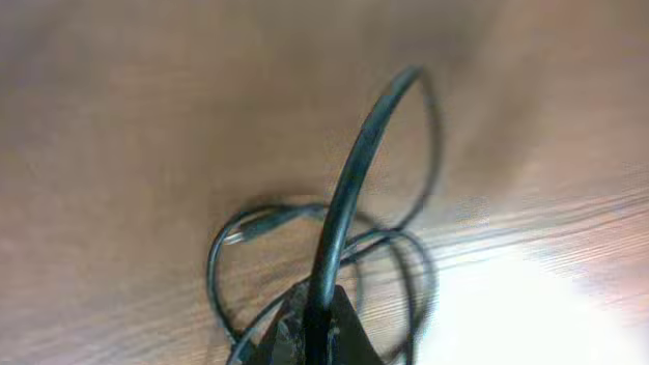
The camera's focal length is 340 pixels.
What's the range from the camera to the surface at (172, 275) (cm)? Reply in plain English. Depth: 22.5 cm.
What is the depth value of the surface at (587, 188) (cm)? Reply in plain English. Looks like 28.4 cm.
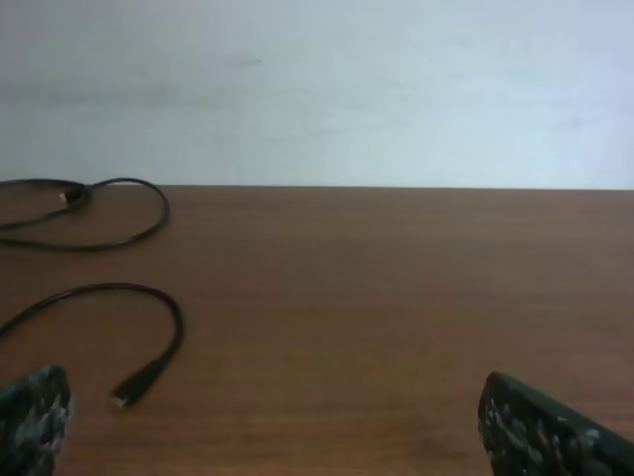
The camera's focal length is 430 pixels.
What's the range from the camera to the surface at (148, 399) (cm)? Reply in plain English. Depth: 29.2 cm.
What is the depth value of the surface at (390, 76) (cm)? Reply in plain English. Looks like 56.3 cm.
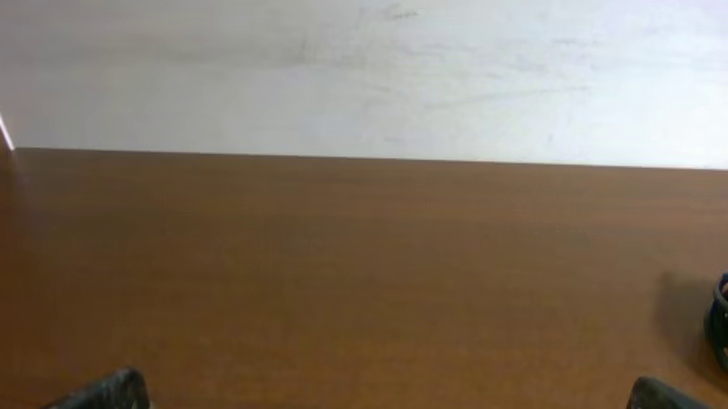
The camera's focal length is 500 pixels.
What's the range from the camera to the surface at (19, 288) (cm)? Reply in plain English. Depth: 41.8 cm.
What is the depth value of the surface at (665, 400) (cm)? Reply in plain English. Looks like 8.0 cm.
